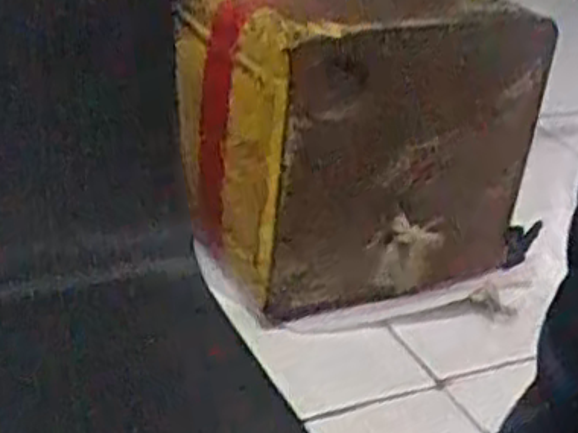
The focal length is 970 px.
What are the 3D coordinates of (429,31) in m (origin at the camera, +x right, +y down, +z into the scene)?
(0.099, -0.130, 0.689)

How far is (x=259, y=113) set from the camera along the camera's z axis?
2.207ft

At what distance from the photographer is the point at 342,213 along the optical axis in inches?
28.93

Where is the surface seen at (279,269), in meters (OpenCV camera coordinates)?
(-0.008, 0.041, 0.741)

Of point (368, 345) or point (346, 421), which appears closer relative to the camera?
point (346, 421)

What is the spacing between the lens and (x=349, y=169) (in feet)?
2.352

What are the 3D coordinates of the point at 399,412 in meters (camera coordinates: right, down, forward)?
(0.078, 0.140, 0.685)

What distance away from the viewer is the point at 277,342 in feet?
2.396

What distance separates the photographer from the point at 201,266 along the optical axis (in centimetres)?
77.6

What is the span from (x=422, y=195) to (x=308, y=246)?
0.097m

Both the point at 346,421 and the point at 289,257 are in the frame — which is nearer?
the point at 346,421

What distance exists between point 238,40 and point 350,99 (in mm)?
90

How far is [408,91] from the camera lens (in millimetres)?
703

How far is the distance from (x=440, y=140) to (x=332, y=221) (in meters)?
0.102

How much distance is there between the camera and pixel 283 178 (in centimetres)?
69.5

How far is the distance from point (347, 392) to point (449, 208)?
0.168 m

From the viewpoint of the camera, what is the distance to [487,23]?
28.30 inches

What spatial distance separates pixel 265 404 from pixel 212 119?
25.7 cm

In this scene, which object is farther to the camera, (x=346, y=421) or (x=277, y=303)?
(x=277, y=303)

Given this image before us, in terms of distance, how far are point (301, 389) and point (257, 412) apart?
5.9 centimetres

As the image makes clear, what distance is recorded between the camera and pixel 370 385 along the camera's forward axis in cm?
71.2
